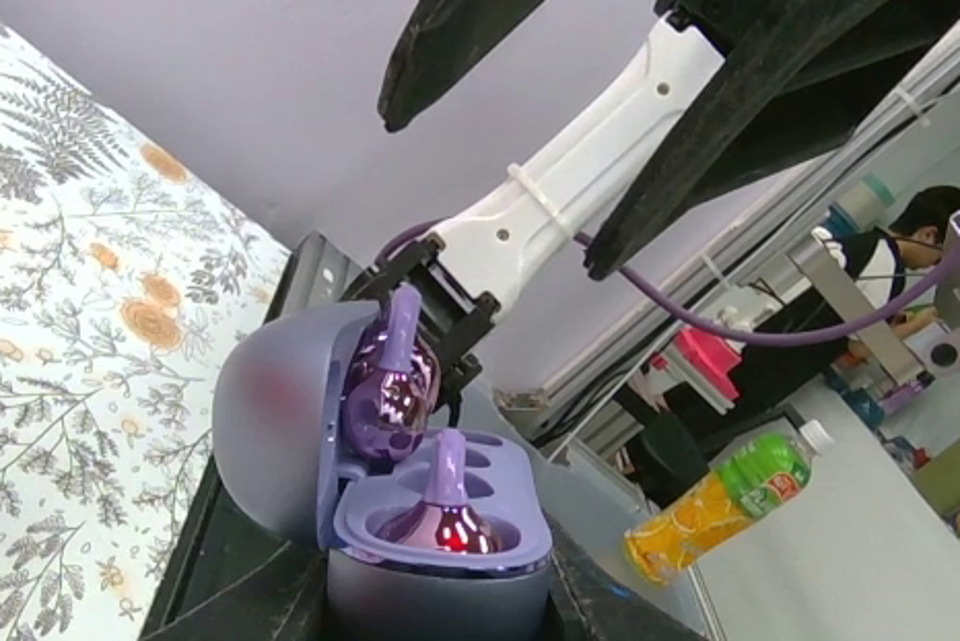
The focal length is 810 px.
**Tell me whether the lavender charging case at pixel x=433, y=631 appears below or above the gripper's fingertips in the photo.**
Below

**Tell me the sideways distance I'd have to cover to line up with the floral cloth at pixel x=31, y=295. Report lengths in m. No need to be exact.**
0.22 to the left

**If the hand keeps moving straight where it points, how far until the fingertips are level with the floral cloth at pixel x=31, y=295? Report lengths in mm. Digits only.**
243

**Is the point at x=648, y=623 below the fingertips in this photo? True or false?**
True

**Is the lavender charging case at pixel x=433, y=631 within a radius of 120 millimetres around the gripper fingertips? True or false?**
True

